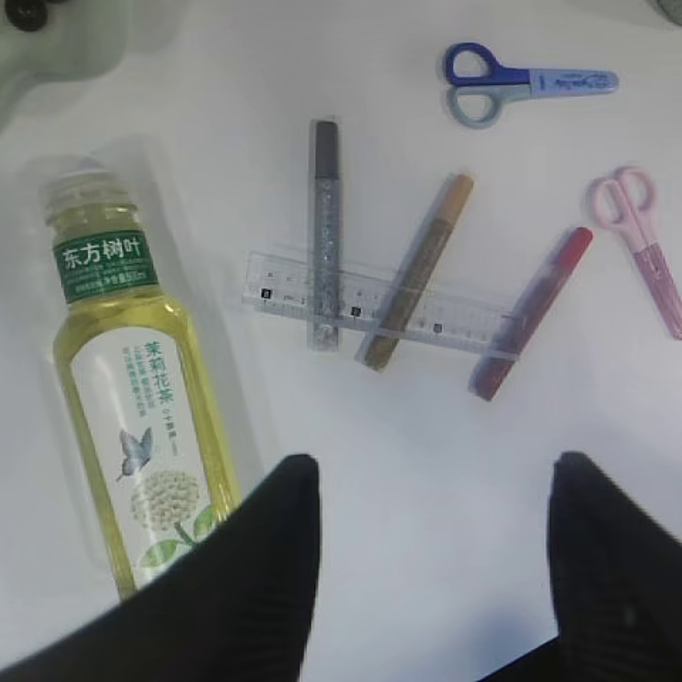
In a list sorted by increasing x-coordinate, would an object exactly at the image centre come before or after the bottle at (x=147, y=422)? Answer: After
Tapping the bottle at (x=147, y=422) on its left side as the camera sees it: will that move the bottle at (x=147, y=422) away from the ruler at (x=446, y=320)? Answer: No
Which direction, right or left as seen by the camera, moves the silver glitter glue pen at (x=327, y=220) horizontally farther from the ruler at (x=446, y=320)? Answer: Left
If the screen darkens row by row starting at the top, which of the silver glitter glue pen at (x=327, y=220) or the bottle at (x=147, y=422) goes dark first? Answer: The silver glitter glue pen
